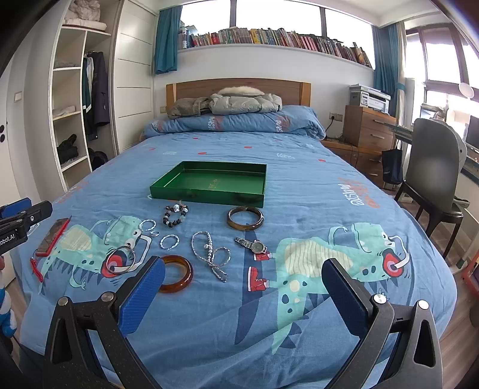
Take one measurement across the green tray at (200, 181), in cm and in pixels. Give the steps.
Real size ≈ 30.9 cm
Edge pixels: (160, 177), (264, 186)
Apparent size = √((264 − 160)² + (186 − 177)²) = 104 px
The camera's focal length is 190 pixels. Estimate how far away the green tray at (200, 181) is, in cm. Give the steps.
Depth = focal length × real size / apparent size = 190 × 30.9 / 104 = 56.5 cm
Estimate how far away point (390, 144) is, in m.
1.451
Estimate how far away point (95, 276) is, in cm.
23.8
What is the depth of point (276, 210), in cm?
41.7
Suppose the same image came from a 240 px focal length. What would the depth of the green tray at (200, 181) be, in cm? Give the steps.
Depth = focal length × real size / apparent size = 240 × 30.9 / 104 = 71.3 cm
